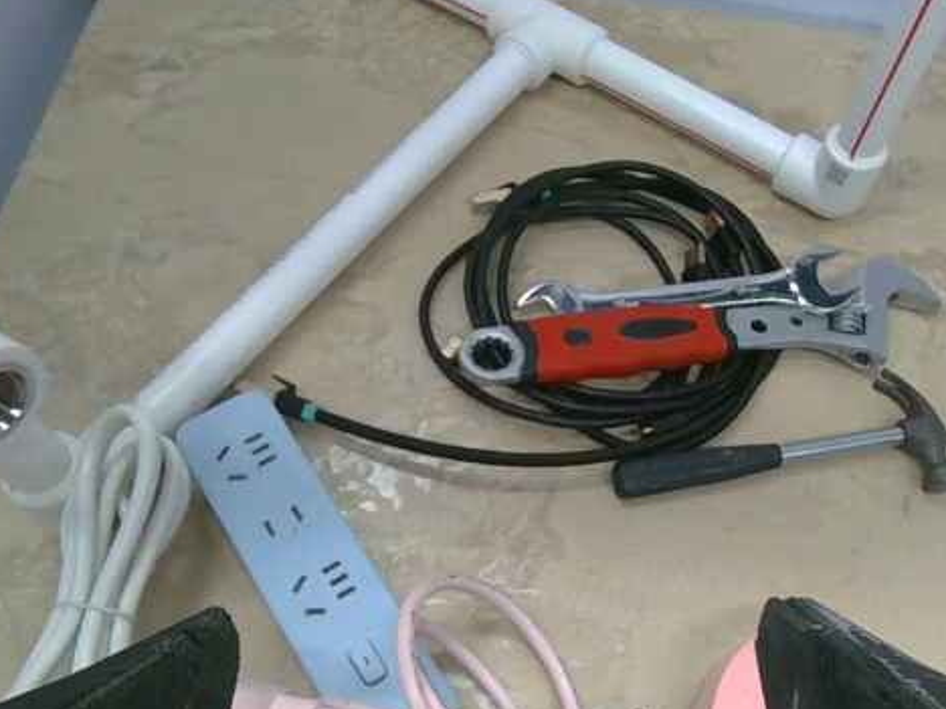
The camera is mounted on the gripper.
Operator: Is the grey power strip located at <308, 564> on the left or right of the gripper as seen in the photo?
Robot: left
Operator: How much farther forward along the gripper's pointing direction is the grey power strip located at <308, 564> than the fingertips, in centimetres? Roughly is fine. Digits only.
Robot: 13
